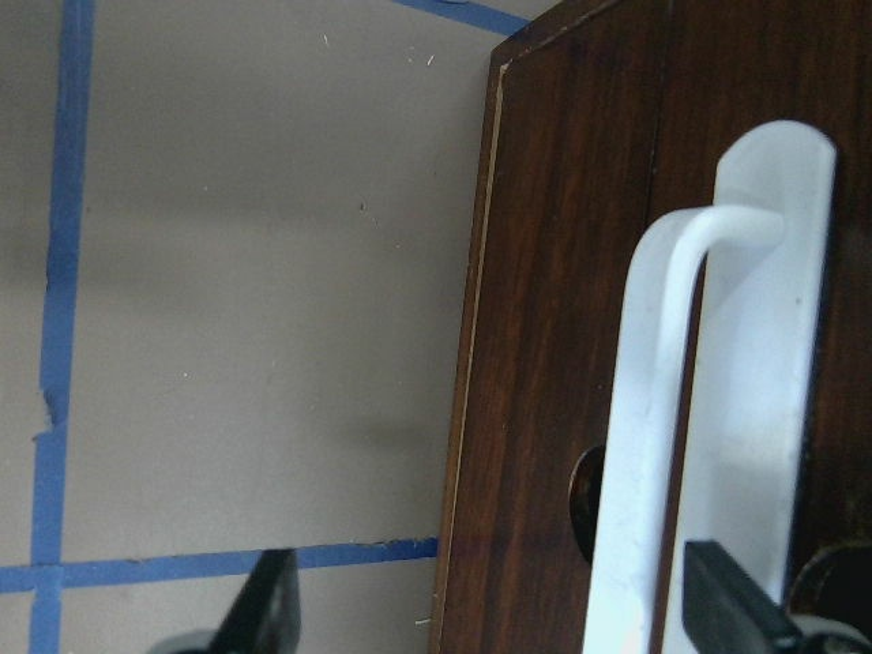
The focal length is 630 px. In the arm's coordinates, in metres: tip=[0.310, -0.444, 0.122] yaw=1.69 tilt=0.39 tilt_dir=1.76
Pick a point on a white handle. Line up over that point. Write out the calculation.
White handle: at (760, 237)
Spot straight below the gripper: (357, 444)
Gap right in the picture ≈ 0.047 m
Gap up in the picture ≈ 0.079 m
Picture right, in the arm's axes = (cos(yaw), sin(yaw)) = (cos(1.69), sin(1.69)) = (-0.119, 0.993)
Picture up, in the arm's axes = (-sin(yaw), cos(yaw)) = (-0.993, -0.119)
Move = gap right · picture right + gap up · picture up = 0.047 · (-0.119, 0.993) + 0.079 · (-0.993, -0.119) = (-0.084, 0.037) m
New position = tip + move = (0.310, -0.444) + (-0.084, 0.037) = (0.226, -0.407) m
Distance to move = √((-0.084)² + 0.037²) = 0.092 m
Lined up already (within 0.02 m)? 0.092 ≥ 0.02, so no
